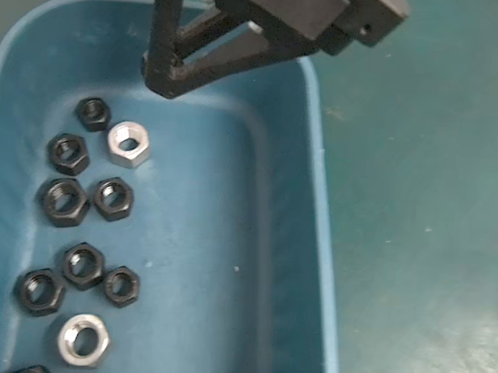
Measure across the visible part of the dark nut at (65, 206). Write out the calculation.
Actual size ≈ 2.6 cm
Endpoints: (65, 178), (65, 226)
Apparent size = 226 - 178 = 48 px
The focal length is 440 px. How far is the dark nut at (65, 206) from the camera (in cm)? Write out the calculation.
Distance = focal length · actual size / apparent size = 440 · 2.6 / 48 = 23.8 cm
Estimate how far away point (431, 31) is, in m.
0.334
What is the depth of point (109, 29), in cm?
25.3
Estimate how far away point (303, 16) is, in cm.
13.3
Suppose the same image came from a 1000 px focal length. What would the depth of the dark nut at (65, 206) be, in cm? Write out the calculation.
Distance = focal length · actual size / apparent size = 1000 · 2.6 / 48 = 54.2 cm
